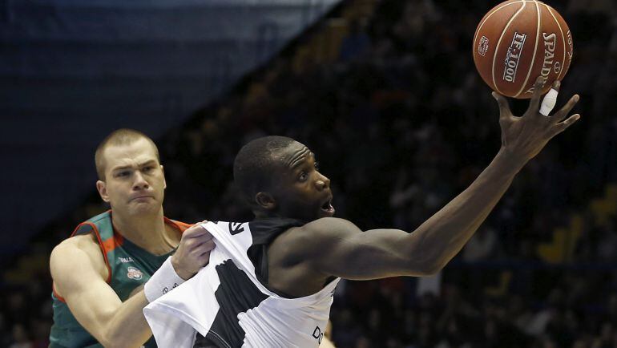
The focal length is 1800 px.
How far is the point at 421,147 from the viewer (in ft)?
80.8

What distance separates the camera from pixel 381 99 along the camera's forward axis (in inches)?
1047

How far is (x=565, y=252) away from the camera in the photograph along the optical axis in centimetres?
2236

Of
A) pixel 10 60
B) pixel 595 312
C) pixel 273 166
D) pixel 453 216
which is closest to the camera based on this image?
pixel 453 216

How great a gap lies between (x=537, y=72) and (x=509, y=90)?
0.83 ft

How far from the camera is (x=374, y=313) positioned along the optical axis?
2020cm

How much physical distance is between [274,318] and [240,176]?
0.59 metres

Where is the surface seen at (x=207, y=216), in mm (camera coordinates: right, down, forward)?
(-1480, 619, 26531)

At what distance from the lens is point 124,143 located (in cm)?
908

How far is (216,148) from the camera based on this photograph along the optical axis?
28.1m

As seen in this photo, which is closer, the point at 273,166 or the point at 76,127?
the point at 273,166

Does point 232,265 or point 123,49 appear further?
point 123,49

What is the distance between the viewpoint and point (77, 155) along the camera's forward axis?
88.9ft

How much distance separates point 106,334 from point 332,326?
41.6 ft

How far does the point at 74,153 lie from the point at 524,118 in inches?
867

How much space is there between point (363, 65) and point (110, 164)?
1848cm

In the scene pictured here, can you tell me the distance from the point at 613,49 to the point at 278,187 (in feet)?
58.4

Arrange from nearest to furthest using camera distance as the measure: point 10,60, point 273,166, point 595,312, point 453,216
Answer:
point 453,216 < point 273,166 < point 595,312 < point 10,60

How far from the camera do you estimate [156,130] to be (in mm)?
28141

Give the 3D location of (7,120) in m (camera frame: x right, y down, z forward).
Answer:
(-4.38, -0.78, 26.27)

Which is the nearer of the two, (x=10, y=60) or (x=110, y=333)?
(x=110, y=333)

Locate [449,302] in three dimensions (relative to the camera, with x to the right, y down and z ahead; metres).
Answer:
(1.56, 1.43, 19.98)

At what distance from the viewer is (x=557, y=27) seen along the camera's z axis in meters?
6.91
